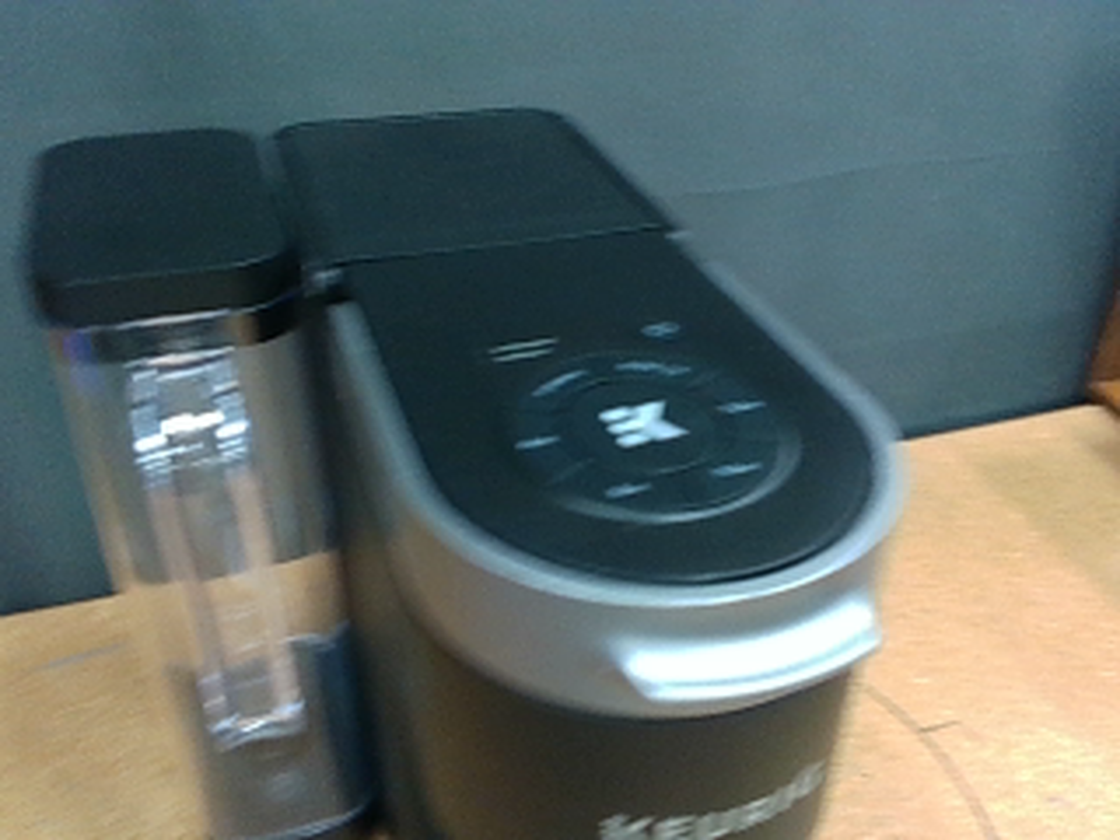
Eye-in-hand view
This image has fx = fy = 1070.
Could a parallel gripper set to 0.7 inches close around the curved handle at pixel 194,428? Reply YES or NO.
NO

